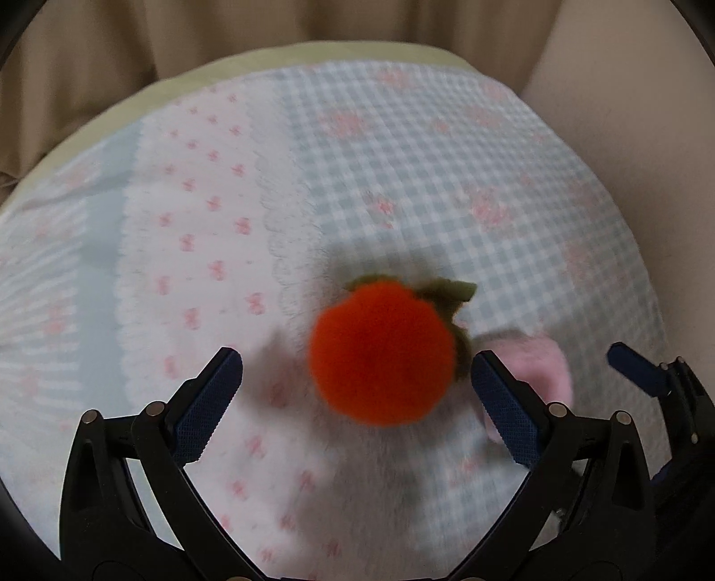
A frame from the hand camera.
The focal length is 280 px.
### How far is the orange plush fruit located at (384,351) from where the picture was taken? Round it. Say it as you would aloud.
Thirteen centimetres.

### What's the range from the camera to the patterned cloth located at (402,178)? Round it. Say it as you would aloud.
Twenty-four centimetres.

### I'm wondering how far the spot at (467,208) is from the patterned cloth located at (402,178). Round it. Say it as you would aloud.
Seven centimetres.

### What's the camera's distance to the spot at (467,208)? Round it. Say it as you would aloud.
Twenty-four centimetres.

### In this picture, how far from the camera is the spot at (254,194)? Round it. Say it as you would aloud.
Twenty-two centimetres.

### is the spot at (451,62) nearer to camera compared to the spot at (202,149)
Nope.

